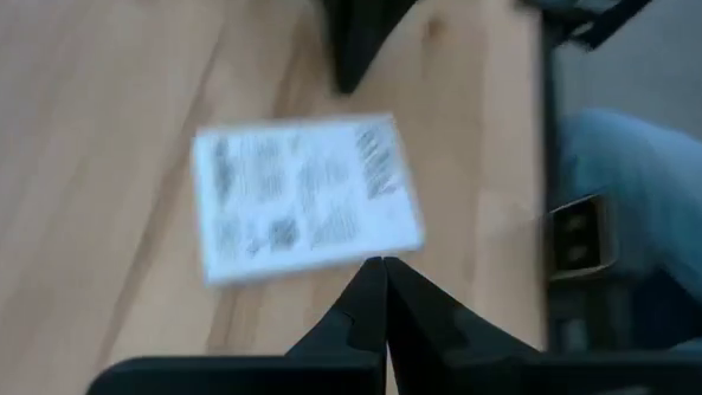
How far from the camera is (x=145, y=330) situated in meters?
0.18

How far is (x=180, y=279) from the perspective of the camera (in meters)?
0.20

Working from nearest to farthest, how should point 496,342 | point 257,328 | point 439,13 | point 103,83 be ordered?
point 496,342 → point 257,328 → point 103,83 → point 439,13

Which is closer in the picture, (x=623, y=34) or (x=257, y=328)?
(x=257, y=328)

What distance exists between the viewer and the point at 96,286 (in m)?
0.19

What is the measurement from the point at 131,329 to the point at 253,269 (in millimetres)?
64

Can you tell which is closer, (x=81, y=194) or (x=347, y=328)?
(x=347, y=328)

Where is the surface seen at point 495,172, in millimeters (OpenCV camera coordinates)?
(96, -17, 257)

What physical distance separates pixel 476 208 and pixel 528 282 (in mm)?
54

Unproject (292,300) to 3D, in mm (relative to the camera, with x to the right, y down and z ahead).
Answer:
(-31, 55, 202)

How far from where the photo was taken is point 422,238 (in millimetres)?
229

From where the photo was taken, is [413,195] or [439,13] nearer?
[413,195]

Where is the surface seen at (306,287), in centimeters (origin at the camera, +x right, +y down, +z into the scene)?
(-2.4, 4.9, 20.6)

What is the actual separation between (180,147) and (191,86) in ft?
0.14

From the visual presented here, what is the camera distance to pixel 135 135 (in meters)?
0.22

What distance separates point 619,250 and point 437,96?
0.480ft

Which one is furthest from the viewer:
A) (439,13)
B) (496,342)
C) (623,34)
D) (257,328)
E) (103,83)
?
(623,34)

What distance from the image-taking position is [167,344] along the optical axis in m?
0.18

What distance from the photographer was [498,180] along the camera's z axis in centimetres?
25.5

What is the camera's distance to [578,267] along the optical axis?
8.09 inches

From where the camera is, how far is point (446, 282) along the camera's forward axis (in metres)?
0.22

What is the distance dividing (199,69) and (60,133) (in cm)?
8.7

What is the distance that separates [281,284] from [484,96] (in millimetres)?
196
